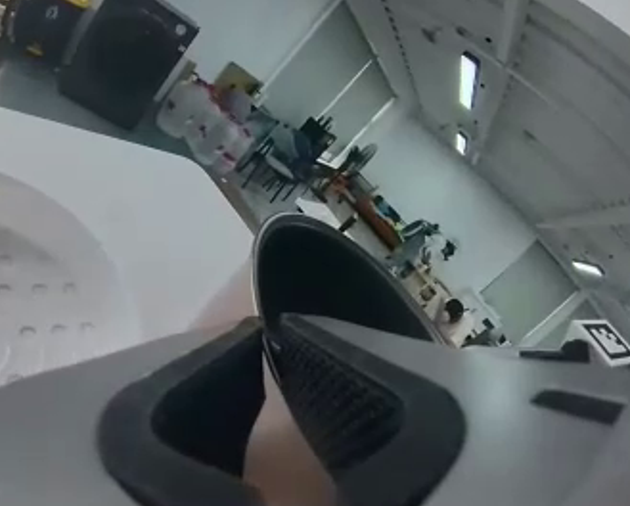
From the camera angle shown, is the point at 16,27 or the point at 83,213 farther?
the point at 16,27

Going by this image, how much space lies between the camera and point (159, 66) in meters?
1.361

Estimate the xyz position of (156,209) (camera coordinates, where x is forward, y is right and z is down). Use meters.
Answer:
(0.323, -0.196, -0.046)

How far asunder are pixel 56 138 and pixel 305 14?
11.195 feet

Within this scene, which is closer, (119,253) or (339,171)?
(119,253)

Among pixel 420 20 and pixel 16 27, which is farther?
pixel 420 20

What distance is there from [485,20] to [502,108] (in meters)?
1.606

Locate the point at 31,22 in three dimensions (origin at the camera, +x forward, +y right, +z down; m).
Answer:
(0.886, -1.774, -1.342)

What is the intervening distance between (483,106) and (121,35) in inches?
166.90

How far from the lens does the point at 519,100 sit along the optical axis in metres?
2.723

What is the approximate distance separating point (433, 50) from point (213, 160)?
10.528 ft

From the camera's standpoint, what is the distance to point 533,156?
3.787m

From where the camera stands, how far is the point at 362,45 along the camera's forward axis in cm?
354.7

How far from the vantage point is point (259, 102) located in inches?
112.63

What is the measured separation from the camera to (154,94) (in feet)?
4.879

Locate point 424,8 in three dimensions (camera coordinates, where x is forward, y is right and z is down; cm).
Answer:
(238.7, 132.7, -254.1)

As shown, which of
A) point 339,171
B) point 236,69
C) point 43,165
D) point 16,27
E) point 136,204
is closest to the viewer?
point 43,165

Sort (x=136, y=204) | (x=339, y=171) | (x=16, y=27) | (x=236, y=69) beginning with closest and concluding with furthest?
1. (x=136, y=204)
2. (x=16, y=27)
3. (x=236, y=69)
4. (x=339, y=171)

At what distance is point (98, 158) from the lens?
0.280 metres

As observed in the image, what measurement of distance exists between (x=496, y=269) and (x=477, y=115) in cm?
267.4

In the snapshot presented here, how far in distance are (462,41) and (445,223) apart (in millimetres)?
3286

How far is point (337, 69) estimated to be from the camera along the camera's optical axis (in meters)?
3.699

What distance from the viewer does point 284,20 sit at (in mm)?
2437
